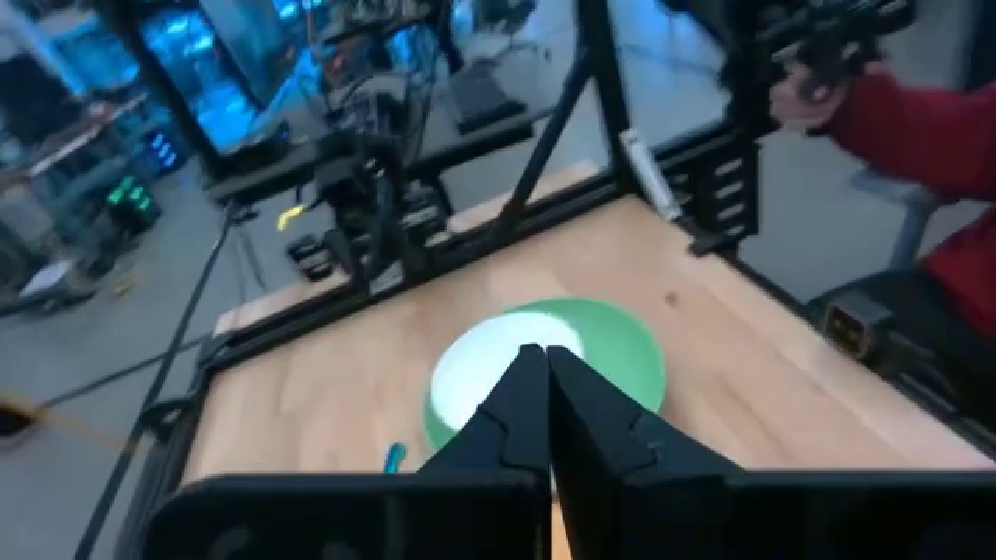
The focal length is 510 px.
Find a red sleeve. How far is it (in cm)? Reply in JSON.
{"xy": [918, 131], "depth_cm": 70.5}
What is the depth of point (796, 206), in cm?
206.0
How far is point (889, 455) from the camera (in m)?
0.39
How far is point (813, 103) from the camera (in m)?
0.69
